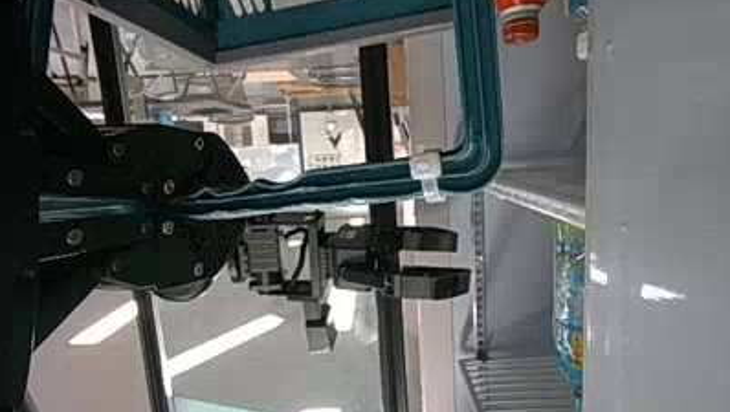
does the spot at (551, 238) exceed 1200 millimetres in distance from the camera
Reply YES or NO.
NO

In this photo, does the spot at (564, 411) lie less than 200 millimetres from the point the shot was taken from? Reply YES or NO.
NO

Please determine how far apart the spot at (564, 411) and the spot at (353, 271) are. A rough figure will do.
about 351 millimetres

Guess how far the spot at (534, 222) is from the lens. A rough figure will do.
about 566 millimetres

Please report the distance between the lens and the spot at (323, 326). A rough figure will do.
about 485 millimetres

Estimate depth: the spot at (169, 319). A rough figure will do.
about 779 millimetres

